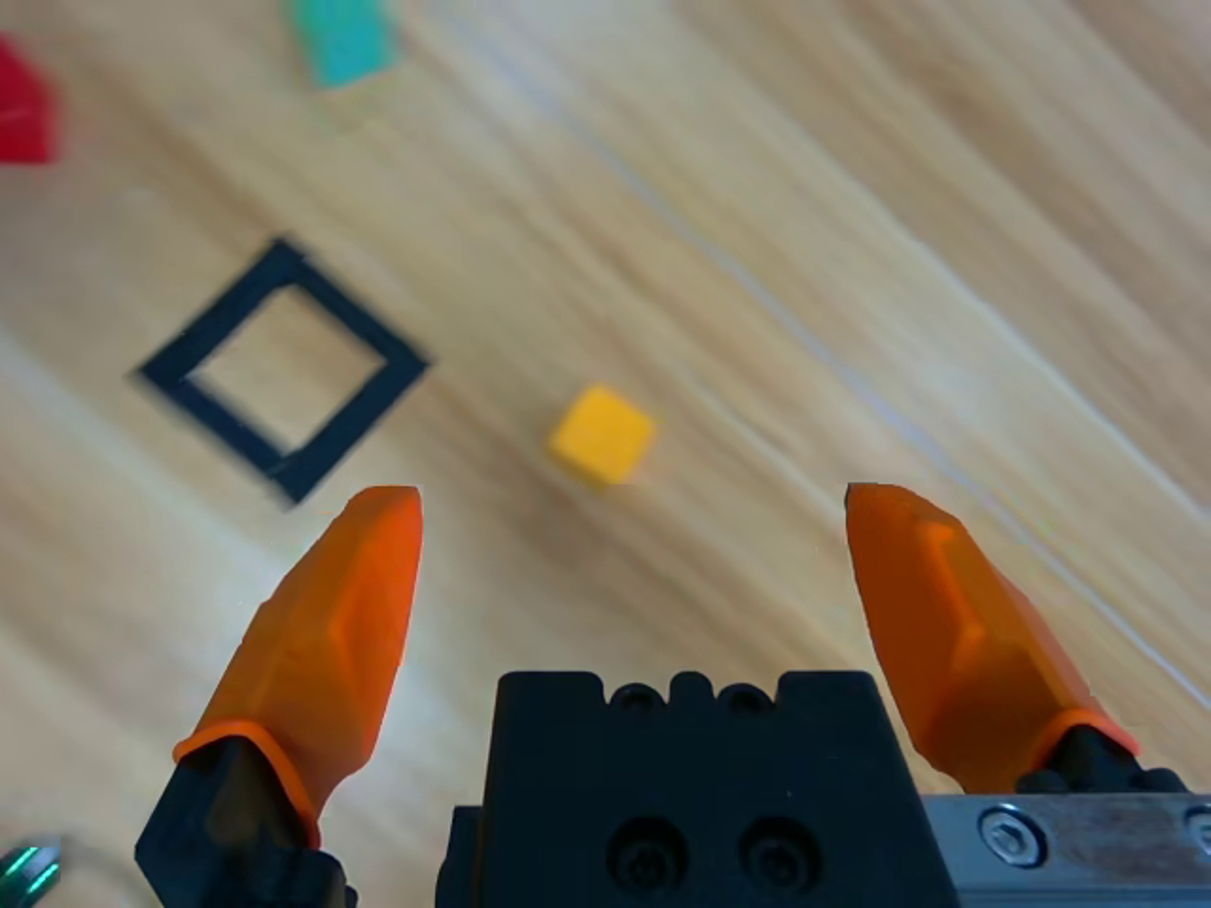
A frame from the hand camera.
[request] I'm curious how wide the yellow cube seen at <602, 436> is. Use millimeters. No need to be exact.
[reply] 42 mm
